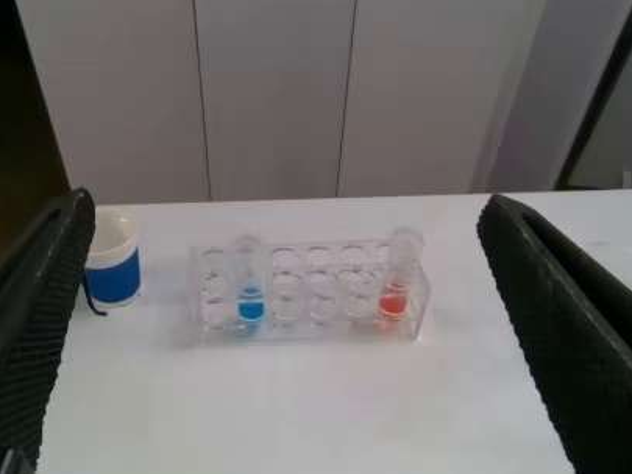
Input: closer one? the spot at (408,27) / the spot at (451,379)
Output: The spot at (451,379)
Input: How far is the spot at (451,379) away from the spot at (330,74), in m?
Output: ~0.998 m
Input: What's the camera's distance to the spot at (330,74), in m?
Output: ~1.331 m
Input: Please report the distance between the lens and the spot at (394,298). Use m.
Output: ~0.520 m
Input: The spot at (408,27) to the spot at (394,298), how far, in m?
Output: ~0.869 m
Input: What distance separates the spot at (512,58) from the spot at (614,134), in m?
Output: ~0.857 m
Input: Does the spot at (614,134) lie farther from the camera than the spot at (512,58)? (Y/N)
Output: Y
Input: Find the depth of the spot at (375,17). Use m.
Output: ~1.198 m
